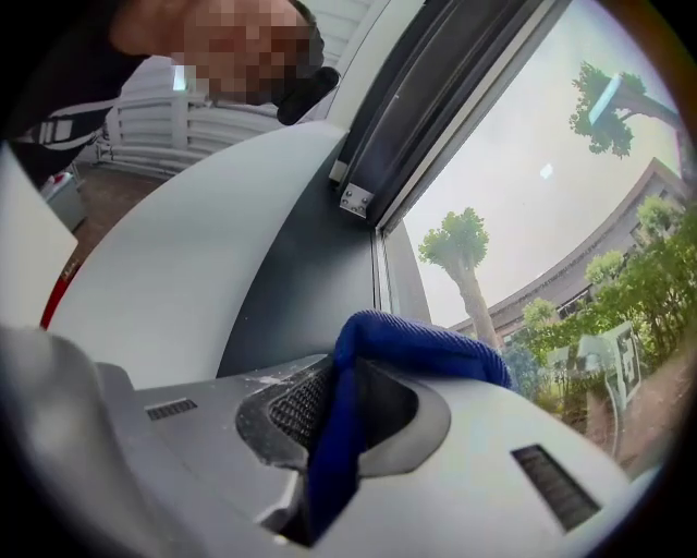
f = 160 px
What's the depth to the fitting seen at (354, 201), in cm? 23.9
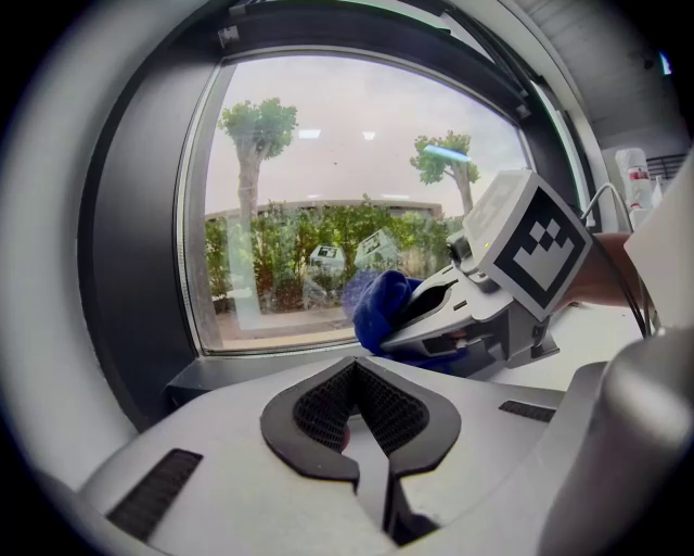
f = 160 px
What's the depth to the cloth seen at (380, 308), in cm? 16.1
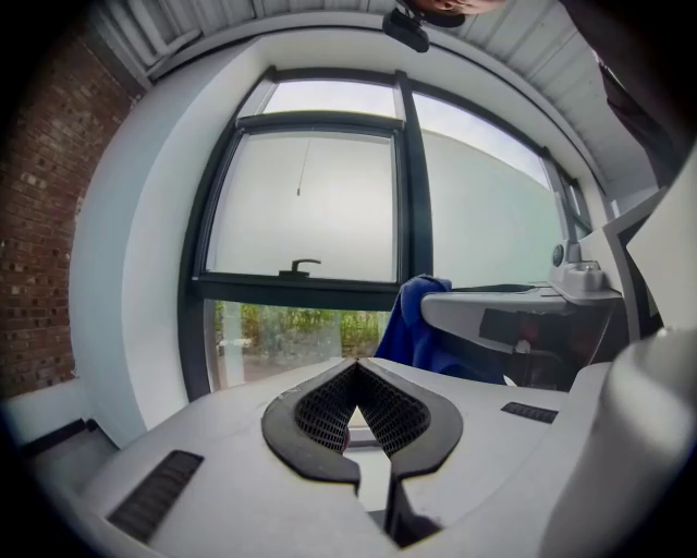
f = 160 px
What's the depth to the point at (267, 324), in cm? 65.0
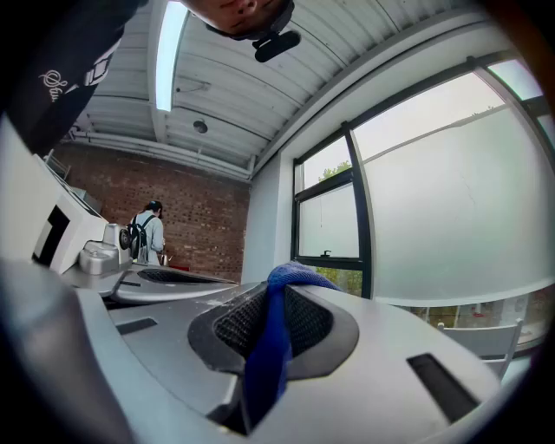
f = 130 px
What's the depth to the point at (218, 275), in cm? 210.5
